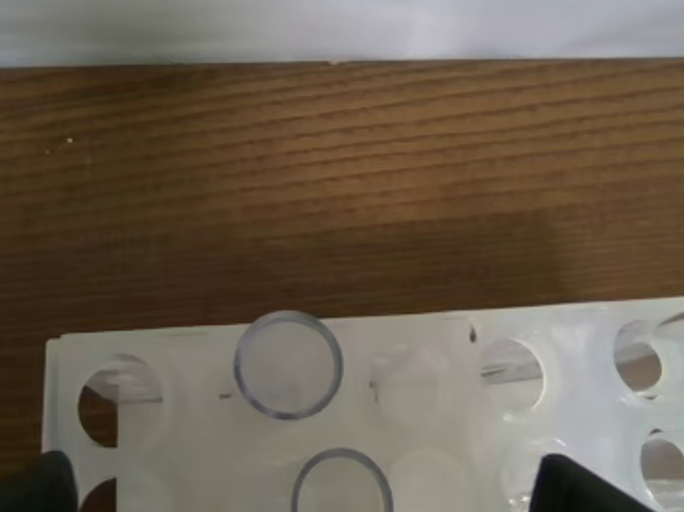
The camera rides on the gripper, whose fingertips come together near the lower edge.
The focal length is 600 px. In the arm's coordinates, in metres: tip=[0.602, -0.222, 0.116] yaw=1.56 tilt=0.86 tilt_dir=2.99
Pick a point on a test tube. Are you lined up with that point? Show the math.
Test tube: pixel (289, 363)
Where the gripper would land if it went straight down: (285, 495)
Offset right in the picture: about 0.000 m
Offset up in the picture: about 0.027 m
Picture right, in the arm's axes = (cos(yaw), sin(yaw)) = (cos(1.56), sin(1.56)) = (0.011, 1.000)
Picture up, in the arm's axes = (-sin(yaw), cos(yaw)) = (-1.000, 0.011)
Move = offset right * picture right + offset up * picture up = 0.000 * (0.011, 1.000) + 0.027 * (-1.000, 0.011) = (-0.027, 0.000) m
Target = tip + move = (0.602, -0.222) + (-0.027, 0.000) = (0.575, -0.222) m
Length of the move = sqrt((-0.027)^2 + 0.000^2) = 0.027 m
Lined up (within 0.02 m)? 0.027 >= 0.02, so no
